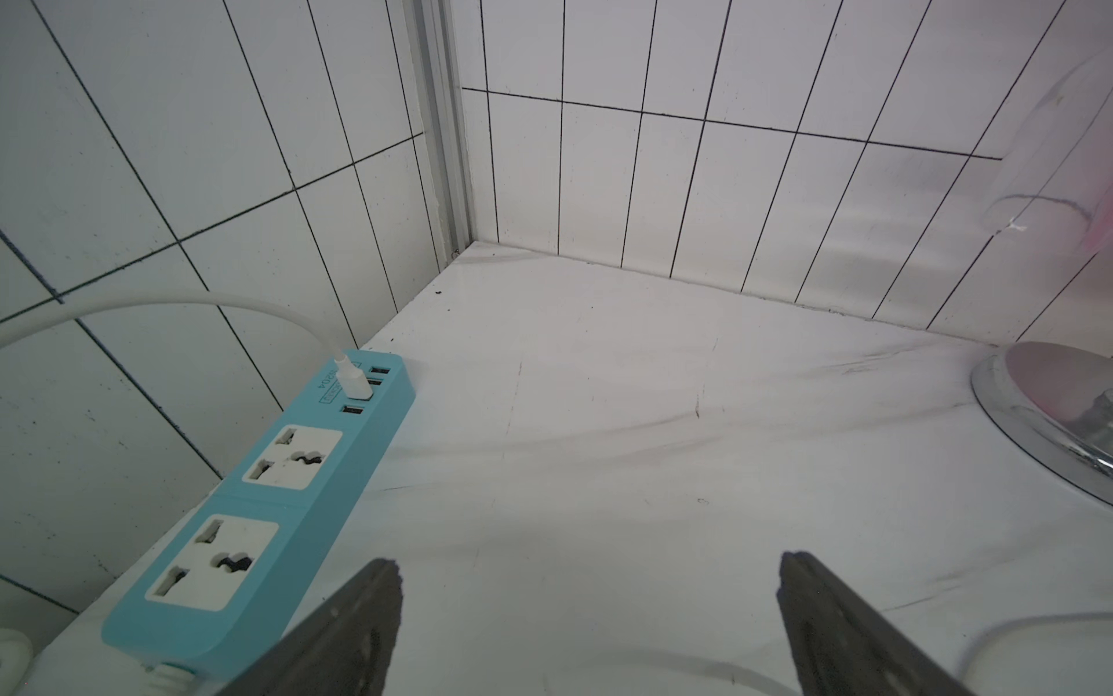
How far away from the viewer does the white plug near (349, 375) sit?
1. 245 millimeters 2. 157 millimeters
1
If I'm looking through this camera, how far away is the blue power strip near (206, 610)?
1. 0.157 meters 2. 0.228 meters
1
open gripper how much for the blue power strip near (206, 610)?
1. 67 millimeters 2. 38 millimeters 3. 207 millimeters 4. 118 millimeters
1
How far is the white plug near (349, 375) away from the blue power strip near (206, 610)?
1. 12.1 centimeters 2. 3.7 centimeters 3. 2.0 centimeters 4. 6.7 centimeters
1
